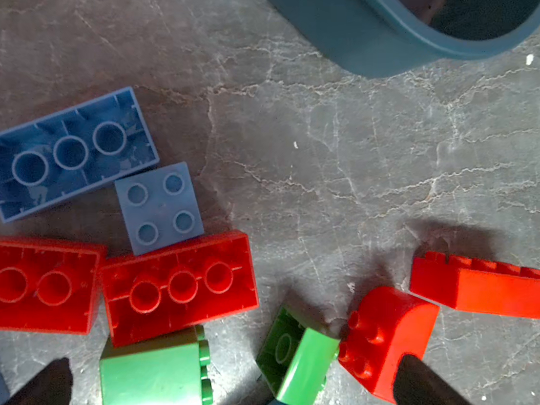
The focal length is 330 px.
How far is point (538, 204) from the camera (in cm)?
21.2
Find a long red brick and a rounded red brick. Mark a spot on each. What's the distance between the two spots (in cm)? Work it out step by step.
Long red brick: pixel (484, 288), depth: about 16.5 cm
Rounded red brick: pixel (389, 333), depth: about 15.7 cm
Difference across the image: about 5.4 cm
Depth difference = 16.5 - 15.7 = 0.8 cm
Straight-line distance = sqrt(difference across the image^2 + depth difference^2) = sqrt(5.4^2 + 0.8^2) = 5.5 cm
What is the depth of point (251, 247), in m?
0.17
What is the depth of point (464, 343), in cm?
20.0
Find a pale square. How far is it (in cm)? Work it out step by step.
Position in the image: (159, 206)
Opposite edges: (149, 171), (170, 245)
Span in pixels = sqrt((170 - 149)^2 + (245 - 171)^2) = 77 px
Actual span: about 3.2 cm
Distance = focal length * actual span / span in pixels = 330 * 3.2 / 77 = 13.7 cm
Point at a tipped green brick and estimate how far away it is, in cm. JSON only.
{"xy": [298, 361], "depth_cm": 14.6}
